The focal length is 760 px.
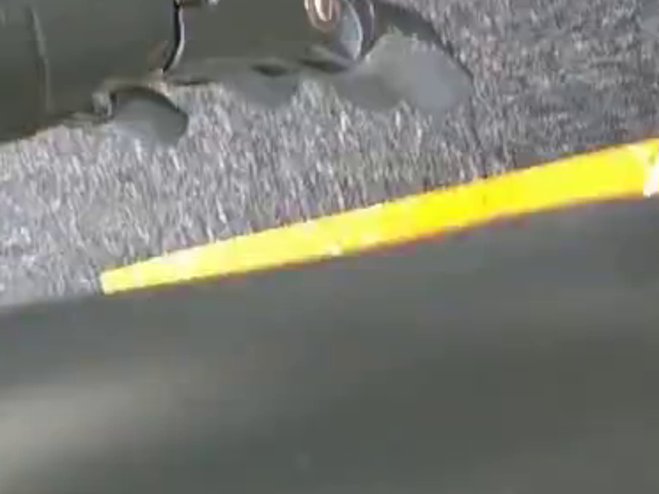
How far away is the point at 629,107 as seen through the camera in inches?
10.75

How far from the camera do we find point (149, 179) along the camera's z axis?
32.9cm

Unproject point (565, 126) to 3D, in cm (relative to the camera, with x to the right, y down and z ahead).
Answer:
(8.5, -4.4, 28.0)

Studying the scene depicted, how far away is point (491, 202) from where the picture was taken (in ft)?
0.96

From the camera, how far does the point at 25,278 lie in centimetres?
35.4

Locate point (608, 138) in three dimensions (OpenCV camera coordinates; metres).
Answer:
(0.099, -0.039, 0.277)

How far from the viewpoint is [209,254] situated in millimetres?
323

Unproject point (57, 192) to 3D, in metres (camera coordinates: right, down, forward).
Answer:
(-0.127, -0.026, 0.344)

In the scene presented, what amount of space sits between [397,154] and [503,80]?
0.05 m

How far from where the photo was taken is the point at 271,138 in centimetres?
31.0

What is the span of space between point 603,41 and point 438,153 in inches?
2.74

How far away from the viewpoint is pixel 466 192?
0.963 feet

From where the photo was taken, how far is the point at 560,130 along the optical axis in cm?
28.0

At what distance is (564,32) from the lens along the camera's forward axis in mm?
273
